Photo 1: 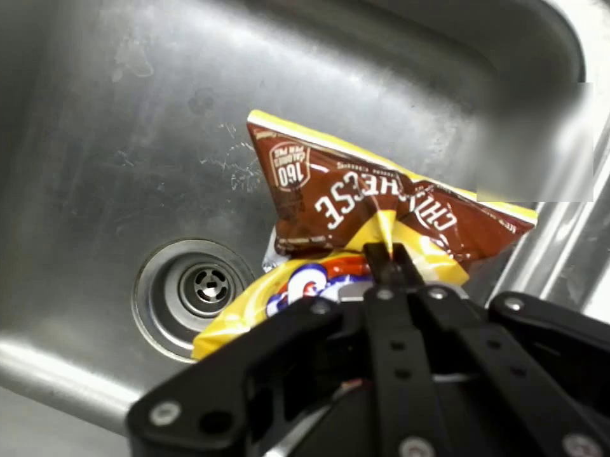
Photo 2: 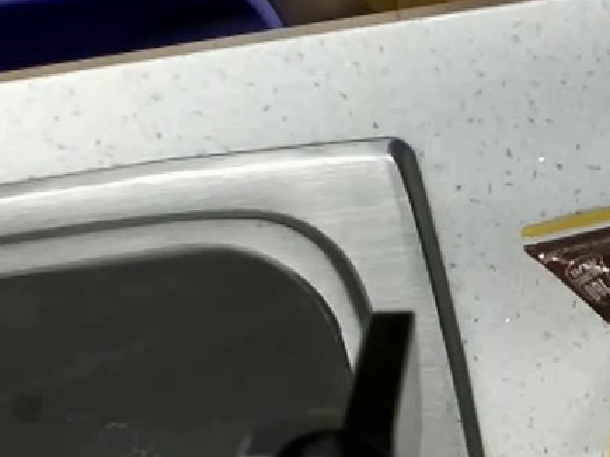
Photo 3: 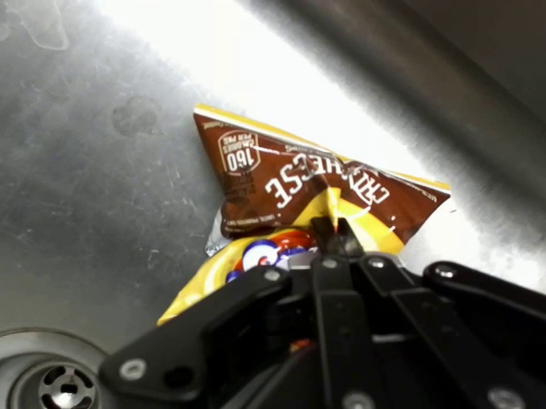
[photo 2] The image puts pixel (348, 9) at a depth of 46 inches.
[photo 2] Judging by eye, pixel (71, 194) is 17 inches from the camera.
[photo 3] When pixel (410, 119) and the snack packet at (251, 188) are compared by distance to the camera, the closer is the snack packet at (251, 188).
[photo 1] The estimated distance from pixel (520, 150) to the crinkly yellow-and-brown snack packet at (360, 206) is 8 inches.
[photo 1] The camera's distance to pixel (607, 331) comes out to 4 inches.
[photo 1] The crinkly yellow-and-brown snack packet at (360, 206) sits 7 inches from the camera.
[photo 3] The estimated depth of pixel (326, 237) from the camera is 6 inches.
